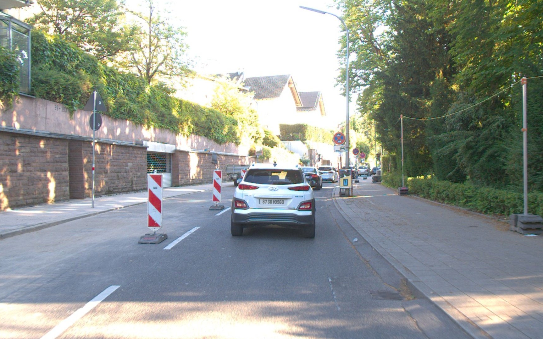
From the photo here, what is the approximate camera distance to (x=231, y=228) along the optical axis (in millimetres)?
12611

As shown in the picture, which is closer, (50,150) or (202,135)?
(50,150)

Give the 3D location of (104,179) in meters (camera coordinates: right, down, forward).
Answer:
(-7.34, 0.43, 22.44)

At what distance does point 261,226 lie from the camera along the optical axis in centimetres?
1012

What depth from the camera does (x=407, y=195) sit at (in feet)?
73.8

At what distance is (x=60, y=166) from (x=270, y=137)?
5792cm

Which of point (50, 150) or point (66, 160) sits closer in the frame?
point (50, 150)

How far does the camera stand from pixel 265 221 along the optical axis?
1012 cm

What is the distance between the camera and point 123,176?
80.9ft

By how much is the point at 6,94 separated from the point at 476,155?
15493mm

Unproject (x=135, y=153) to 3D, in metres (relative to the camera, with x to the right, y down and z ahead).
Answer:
(-6.96, -0.77, 26.17)

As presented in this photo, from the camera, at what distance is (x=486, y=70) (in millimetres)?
17448

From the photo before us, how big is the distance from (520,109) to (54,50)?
16.8m

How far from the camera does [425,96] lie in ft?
79.3

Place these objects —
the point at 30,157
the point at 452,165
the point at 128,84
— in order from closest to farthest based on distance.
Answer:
the point at 30,157 < the point at 452,165 < the point at 128,84

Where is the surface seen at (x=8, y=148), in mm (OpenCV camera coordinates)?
(-7879, -591, 15267)

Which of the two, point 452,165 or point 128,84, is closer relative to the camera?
point 452,165

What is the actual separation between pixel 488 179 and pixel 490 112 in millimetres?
2305

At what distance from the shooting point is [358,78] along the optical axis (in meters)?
43.0

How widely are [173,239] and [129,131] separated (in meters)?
17.4

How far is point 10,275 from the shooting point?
289 inches

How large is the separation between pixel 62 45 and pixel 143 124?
828 cm

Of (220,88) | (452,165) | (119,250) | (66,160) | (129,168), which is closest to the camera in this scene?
(119,250)
